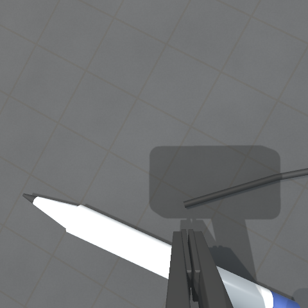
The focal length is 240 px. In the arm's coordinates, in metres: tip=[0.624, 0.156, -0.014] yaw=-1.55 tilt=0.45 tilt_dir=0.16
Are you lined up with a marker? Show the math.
Marker: at (147, 250)
Going straight down, the gripper lands at: (184, 225)
Gap right in the picture ≈ -0.017 m
Gap up in the picture ≈ -0.008 m
Picture right, in the arm's axes = (cos(yaw), sin(yaw)) = (cos(-1.55), sin(-1.55)) = (0.021, -1.000)
Picture up, in the arm's axes = (-sin(yaw), cos(yaw)) = (1.000, 0.021)
Move = gap right · picture right + gap up · picture up = -0.017 · (0.021, -1.000) + (-0.008) · (1.000, 0.021) = (-0.008, 0.017) m
New position = tip + move = (0.624, 0.156) + (-0.008, 0.017) = (0.616, 0.173) m
Length of the move = √((-0.008)² + 0.017²) = 0.019 m
Lined up (within 0.02 m)? 0.019 < 0.02, so yes
